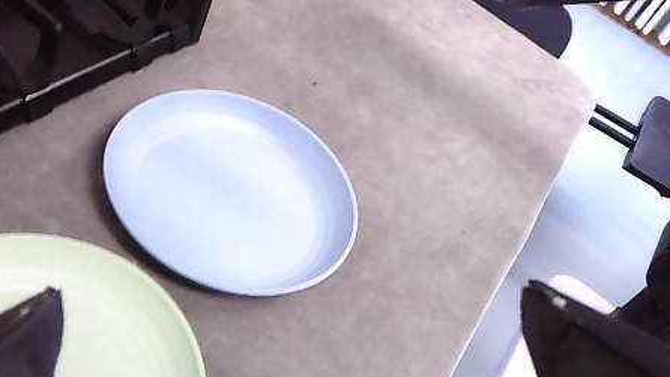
If this image were split down the middle into two tiles, which tile would hold the part of the round pale blue plate @ column 224, row 186, right or left?
a. left
b. right
a.
Suppose the right side of the image were blacked out. Would the part of the round pale blue plate @ column 224, row 186 be hidden?
a. yes
b. no
b.
